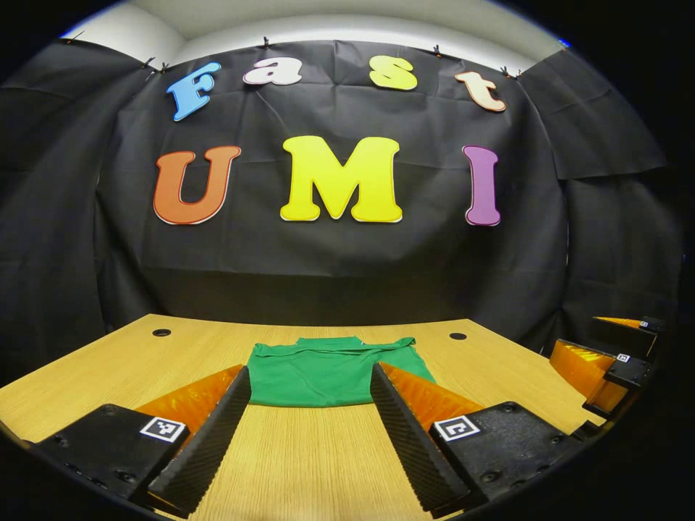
Of the spot at (501, 352) and the spot at (194, 260), which lies nearer to the camera? Tell me briefly.
=> The spot at (501, 352) is in front.
Which one is more distant from the lens: the spot at (400, 178) or the green shirt at (331, 373)? Tell me briefly.
=> I'd go with the spot at (400, 178).
Which one is closer up, the spot at (139, 359) or the spot at (123, 313)? Tell me briefly.
=> The spot at (139, 359), it seems.
Tell me the distance between the camera and the spot at (377, 176). Tell me briefly.
=> 0.616 m, roughly.
Based on this photo, what's the distance between the spot at (123, 313) and the green shirt at (331, 373)? Tell me briefly.
=> roughly 0.728 m
What's the camera depth reading for the spot at (145, 154)? Tell me briefly.
=> The spot at (145, 154) sits about 0.473 m away.
